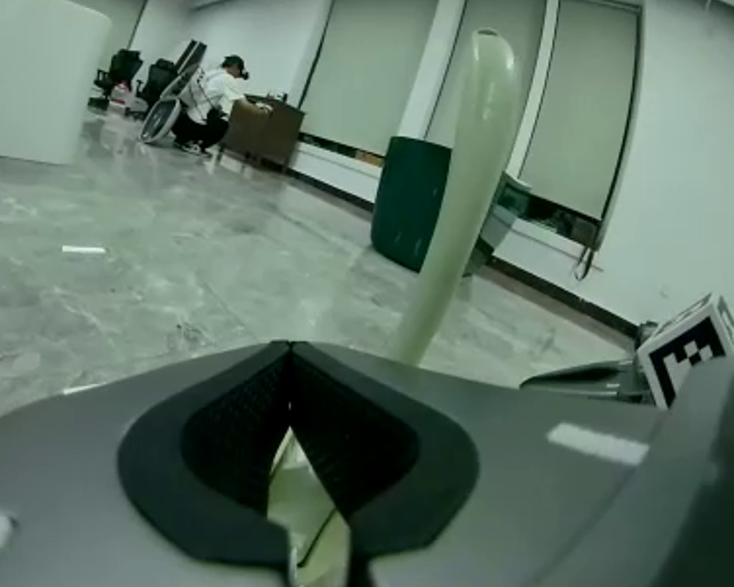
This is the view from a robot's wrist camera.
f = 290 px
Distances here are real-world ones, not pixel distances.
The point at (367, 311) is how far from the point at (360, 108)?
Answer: 2.76 m
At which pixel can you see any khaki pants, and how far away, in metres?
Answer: Not visible
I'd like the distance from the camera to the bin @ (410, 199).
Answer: 1.17 m
